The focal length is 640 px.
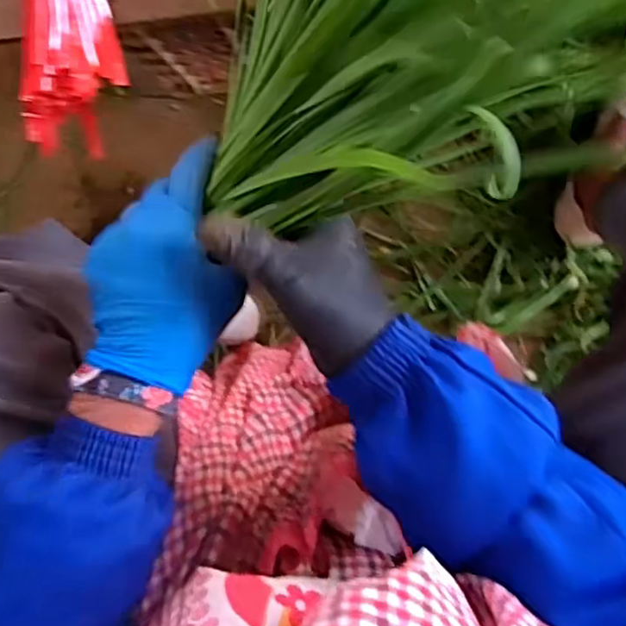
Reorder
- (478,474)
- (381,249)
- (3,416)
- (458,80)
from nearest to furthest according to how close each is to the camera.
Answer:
1. (458,80)
2. (478,474)
3. (3,416)
4. (381,249)

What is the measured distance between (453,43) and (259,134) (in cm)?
11.1

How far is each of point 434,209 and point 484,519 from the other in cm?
50.6

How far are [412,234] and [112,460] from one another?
0.510 meters

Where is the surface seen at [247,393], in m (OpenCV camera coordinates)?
(-0.052, 0.058, 0.520)

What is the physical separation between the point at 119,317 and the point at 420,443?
0.556 feet

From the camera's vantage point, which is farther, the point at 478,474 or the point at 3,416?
the point at 3,416

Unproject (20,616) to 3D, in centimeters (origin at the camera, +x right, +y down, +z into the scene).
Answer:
(-13.0, 13.1, 30.9)

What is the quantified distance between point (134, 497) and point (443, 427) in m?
0.157

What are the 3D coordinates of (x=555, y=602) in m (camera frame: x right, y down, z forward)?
(0.106, 0.122, 0.307)

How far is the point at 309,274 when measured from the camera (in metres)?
0.322

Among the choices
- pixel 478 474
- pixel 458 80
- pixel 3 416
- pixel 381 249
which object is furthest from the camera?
pixel 381 249

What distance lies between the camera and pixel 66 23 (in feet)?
1.499

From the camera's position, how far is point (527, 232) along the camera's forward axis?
2.438ft

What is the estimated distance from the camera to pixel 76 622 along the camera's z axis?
31.8 cm

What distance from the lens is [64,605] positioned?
12.39 inches

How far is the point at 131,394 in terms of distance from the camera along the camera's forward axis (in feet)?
1.109

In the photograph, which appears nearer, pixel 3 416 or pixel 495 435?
pixel 495 435

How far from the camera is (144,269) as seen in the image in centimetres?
34.7

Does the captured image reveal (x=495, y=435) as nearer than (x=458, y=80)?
No

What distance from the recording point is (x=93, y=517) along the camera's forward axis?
315mm

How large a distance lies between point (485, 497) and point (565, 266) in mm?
478

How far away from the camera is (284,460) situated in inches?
19.01
